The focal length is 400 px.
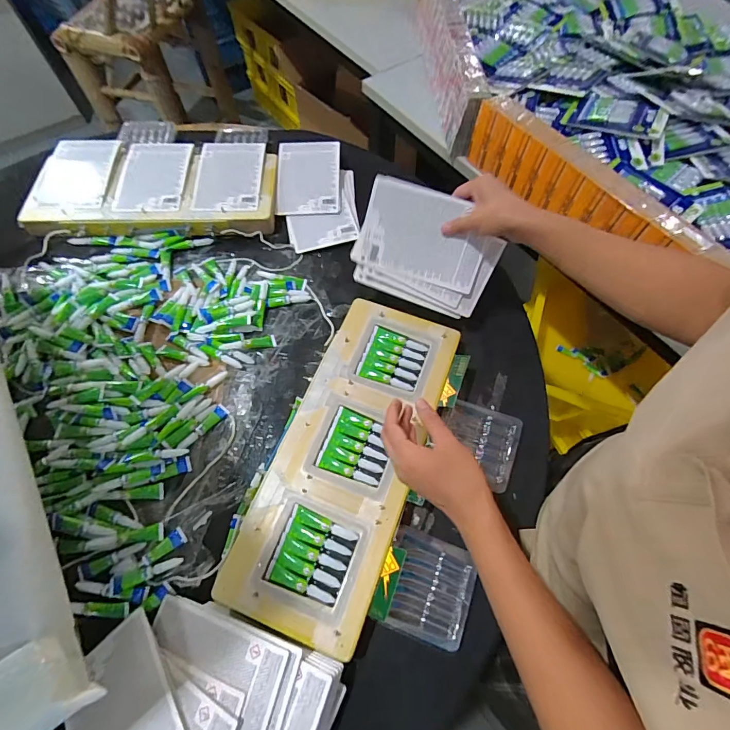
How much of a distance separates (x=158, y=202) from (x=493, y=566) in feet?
2.432

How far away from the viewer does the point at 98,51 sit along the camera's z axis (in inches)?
53.40

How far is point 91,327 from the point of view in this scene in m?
0.614

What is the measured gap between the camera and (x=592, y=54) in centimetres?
87.7

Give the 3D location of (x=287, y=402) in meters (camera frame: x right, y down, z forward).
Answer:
(-0.113, 0.054, 0.581)

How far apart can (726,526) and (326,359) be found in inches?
17.57

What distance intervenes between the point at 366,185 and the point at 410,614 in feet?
2.381

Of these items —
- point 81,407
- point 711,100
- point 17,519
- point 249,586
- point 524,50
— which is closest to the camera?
point 17,519

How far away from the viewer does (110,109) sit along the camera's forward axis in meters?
1.581

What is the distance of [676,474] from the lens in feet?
0.798

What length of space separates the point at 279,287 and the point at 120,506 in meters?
0.377

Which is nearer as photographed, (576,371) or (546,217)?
(546,217)

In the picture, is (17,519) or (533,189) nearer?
(17,519)

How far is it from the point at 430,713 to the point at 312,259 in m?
0.642

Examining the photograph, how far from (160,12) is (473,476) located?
1.890 meters

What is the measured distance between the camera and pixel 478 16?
0.963 meters

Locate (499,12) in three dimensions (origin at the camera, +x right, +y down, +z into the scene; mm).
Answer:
(330, -864, 982)

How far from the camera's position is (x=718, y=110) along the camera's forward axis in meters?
0.769

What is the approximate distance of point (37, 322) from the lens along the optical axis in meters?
0.609

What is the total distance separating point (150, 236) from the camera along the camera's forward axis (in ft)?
2.267

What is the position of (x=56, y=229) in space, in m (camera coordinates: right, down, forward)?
(-0.524, -0.229, 0.681)

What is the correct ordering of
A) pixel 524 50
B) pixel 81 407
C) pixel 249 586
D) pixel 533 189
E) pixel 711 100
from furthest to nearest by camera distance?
pixel 524 50 → pixel 711 100 → pixel 533 189 → pixel 81 407 → pixel 249 586

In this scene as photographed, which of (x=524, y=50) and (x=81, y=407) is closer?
(x=81, y=407)
